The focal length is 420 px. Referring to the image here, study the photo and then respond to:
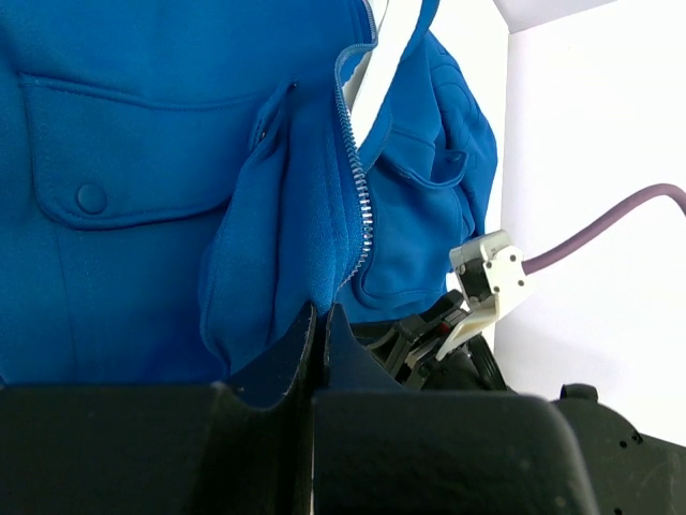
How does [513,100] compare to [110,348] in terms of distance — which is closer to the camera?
[110,348]

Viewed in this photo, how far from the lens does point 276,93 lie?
9.64 inches

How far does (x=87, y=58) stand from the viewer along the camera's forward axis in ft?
0.634

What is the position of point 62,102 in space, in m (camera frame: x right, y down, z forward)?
(-0.126, -0.071, 0.188)

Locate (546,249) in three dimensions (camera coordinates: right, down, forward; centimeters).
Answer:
(36.6, -1.9, 74.6)

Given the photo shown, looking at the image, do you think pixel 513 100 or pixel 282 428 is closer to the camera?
pixel 282 428

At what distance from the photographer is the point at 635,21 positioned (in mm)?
680

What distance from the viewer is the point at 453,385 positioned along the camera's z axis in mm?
264

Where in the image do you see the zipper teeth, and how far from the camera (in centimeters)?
[361,205], 15.6 centimeters

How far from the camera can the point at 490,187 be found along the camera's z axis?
58.6 cm

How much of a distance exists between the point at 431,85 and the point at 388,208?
13.8 centimetres

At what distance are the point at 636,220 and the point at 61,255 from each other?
76.8cm

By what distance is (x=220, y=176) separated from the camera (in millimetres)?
228

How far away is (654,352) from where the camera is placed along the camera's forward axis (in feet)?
2.108

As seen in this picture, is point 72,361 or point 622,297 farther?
point 622,297

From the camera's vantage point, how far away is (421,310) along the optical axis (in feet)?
1.576

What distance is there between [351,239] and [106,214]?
12.4cm

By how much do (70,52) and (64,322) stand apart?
0.122 m
